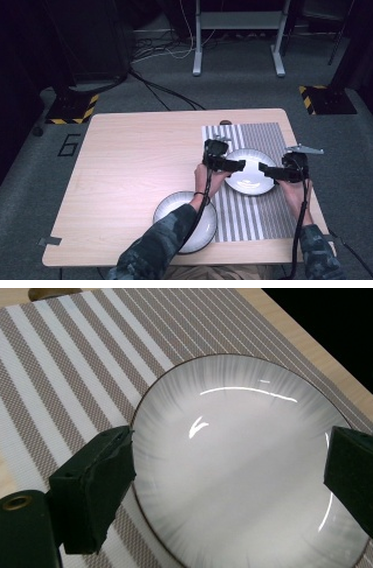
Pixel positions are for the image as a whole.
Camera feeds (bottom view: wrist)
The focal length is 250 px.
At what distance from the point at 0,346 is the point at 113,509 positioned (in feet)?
0.691

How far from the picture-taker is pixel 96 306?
0.873 ft

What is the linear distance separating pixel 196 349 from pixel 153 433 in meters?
0.118

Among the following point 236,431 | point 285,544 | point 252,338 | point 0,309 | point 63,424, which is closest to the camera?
point 285,544

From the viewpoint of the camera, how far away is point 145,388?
0.225 m

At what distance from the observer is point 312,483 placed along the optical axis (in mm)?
205

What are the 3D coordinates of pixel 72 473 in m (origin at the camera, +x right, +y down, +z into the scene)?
(-0.029, 0.012, 0.067)

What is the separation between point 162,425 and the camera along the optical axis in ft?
0.636

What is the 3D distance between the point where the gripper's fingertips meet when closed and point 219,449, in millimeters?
96

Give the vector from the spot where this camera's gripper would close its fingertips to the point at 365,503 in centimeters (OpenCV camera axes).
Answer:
(3.6, 1.6, -3.9)

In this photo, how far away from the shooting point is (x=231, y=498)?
188mm

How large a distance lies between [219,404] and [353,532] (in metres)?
0.140

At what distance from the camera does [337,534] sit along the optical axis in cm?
17.2

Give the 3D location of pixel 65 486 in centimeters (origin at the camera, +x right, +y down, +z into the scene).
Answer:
(-3.0, 1.4, 6.5)

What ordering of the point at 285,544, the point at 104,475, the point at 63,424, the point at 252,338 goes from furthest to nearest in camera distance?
the point at 252,338
the point at 63,424
the point at 285,544
the point at 104,475

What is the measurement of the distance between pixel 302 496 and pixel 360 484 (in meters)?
0.134

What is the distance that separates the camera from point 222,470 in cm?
19.9

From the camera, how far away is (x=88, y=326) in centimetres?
25.1

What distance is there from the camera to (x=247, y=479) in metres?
0.198

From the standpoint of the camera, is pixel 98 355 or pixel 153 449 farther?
pixel 98 355

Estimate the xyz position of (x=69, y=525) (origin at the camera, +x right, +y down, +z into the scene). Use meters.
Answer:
(-0.031, 0.026, 0.069)

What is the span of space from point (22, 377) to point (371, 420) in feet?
1.092

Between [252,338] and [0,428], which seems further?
[252,338]

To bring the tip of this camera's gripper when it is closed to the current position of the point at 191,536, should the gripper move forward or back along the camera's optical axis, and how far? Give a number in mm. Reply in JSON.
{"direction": "forward", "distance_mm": 56}

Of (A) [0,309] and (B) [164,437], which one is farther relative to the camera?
(A) [0,309]

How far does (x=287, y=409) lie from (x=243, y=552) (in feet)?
0.426

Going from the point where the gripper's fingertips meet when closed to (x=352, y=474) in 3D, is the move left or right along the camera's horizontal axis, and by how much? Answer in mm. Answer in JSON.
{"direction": "right", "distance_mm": 36}
